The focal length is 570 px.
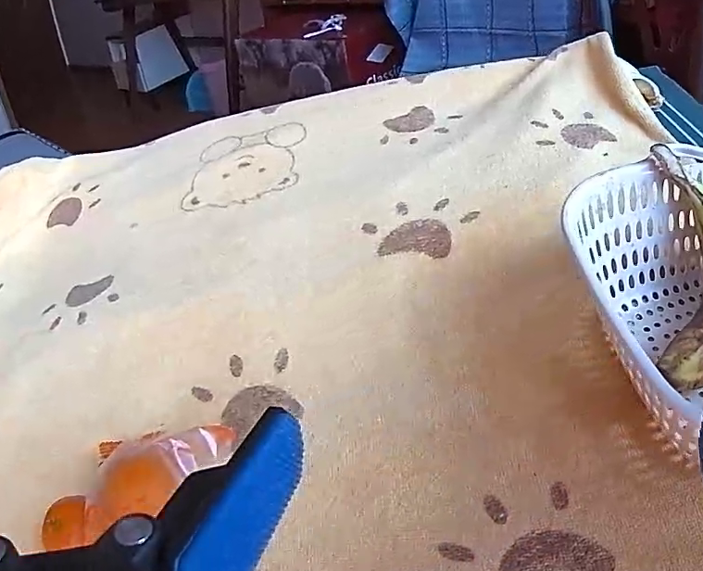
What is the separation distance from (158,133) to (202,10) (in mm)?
751

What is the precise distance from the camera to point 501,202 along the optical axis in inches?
14.14

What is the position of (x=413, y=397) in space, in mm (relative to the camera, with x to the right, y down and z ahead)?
(29, 54, 274)

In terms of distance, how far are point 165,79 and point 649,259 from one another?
331.9 centimetres

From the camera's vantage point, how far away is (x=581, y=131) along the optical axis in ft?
1.337

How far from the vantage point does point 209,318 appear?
0.341m

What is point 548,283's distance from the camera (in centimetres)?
30.4

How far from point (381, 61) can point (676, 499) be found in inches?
62.41

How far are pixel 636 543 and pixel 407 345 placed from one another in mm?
152

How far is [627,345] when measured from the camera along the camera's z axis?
17.9 centimetres

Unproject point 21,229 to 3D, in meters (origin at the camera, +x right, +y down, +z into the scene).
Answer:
(-0.330, -0.048, 0.492)

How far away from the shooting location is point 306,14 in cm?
186.6

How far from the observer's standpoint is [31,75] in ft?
13.634

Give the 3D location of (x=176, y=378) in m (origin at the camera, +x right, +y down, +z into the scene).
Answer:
(-0.102, 0.052, 0.314)

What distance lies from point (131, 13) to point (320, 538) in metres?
3.202

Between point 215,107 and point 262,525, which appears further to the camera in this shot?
point 215,107

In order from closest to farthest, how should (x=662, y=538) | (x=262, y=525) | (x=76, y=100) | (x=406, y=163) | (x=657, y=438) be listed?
(x=262, y=525) → (x=662, y=538) → (x=657, y=438) → (x=406, y=163) → (x=76, y=100)

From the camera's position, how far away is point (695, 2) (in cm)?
91.1

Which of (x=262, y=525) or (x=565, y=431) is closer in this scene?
(x=262, y=525)

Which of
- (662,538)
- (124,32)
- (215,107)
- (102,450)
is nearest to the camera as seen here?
(662,538)

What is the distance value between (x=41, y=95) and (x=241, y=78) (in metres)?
3.129

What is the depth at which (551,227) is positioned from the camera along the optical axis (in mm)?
334

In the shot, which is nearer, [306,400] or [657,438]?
[657,438]
